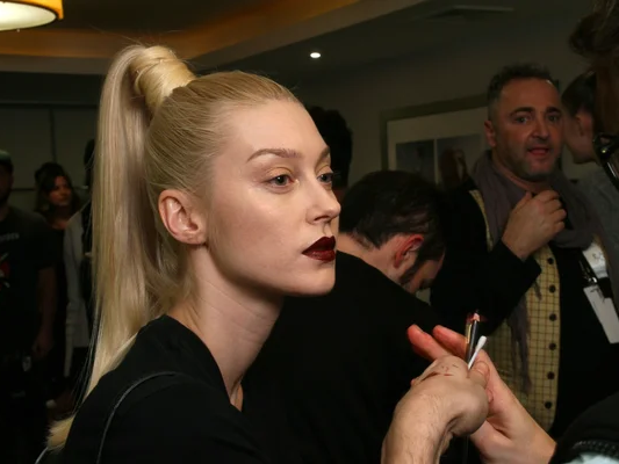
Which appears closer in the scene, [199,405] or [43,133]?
[199,405]

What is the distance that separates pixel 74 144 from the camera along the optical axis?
740 centimetres

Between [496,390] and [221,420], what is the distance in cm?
47

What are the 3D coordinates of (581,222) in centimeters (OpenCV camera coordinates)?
(75, -3, 232)

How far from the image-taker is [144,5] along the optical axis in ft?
17.1

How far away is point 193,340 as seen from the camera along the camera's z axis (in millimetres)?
1046

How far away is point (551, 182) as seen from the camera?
7.93 ft

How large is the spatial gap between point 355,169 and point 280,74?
0.88m

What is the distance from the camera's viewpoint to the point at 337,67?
19.4ft

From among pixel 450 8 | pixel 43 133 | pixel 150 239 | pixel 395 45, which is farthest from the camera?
pixel 43 133

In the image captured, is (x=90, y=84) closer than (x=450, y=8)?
No

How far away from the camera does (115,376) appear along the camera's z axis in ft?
3.07

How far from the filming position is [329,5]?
15.8 feet

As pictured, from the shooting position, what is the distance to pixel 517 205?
7.25 feet

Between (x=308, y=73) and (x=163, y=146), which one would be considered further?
(x=308, y=73)

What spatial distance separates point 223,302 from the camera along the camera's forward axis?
1.11 meters

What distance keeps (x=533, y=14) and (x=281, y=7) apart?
1.78 m

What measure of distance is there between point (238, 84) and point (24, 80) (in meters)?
5.47

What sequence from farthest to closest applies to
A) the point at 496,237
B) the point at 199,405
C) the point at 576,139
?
1. the point at 576,139
2. the point at 496,237
3. the point at 199,405

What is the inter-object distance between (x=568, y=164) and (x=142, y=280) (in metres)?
3.31

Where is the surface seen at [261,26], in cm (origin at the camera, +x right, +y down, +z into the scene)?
(-32, -137, 557)

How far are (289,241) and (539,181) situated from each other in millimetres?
1475

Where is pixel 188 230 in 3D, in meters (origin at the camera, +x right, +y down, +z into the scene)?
(-0.16, 0.00, 1.12)
